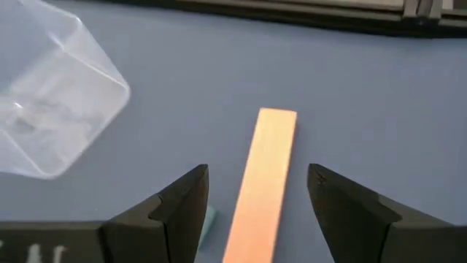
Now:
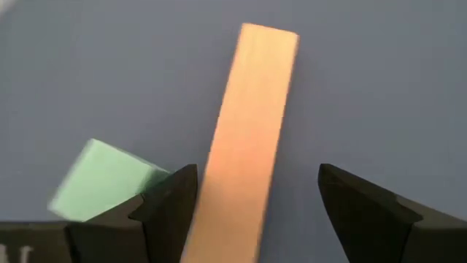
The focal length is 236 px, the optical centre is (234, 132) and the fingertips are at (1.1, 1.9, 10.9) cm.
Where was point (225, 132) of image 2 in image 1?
[247, 183]
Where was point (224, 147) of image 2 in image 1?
[247, 192]
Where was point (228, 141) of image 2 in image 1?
[249, 188]
